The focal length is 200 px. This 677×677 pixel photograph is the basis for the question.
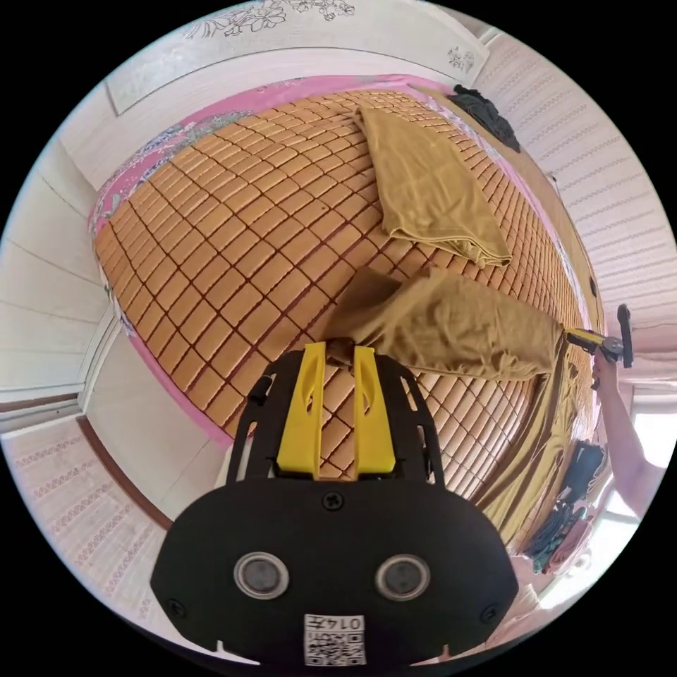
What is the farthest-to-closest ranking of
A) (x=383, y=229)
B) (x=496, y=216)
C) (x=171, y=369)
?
(x=496, y=216)
(x=383, y=229)
(x=171, y=369)

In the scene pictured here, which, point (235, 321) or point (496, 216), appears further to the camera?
point (496, 216)

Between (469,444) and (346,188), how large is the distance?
379 mm

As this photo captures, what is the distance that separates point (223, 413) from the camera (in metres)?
0.165

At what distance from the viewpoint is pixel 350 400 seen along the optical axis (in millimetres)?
190

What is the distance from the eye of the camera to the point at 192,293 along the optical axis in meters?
0.163

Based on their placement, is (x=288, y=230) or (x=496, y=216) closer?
(x=288, y=230)

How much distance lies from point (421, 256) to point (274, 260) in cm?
17.1

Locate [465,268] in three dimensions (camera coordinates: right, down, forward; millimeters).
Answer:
(177, -109, 237)

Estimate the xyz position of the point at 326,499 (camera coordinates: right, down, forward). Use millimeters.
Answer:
(-4, 44, 47)

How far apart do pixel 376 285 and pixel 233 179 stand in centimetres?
22.5

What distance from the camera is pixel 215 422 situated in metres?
0.163

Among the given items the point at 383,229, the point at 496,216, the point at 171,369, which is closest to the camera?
the point at 171,369

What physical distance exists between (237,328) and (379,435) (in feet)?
0.522

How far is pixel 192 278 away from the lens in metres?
0.163

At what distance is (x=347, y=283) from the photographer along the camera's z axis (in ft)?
0.648

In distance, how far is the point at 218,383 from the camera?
0.165 metres

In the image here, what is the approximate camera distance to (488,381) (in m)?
0.234

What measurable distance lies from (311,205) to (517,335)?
35.3 cm

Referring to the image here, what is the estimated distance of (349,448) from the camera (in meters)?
0.186

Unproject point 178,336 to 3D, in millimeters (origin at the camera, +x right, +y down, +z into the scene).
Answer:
(-161, -9, 158)

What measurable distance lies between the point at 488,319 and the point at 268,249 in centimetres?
28.4

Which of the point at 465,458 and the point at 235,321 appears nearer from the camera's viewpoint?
the point at 235,321
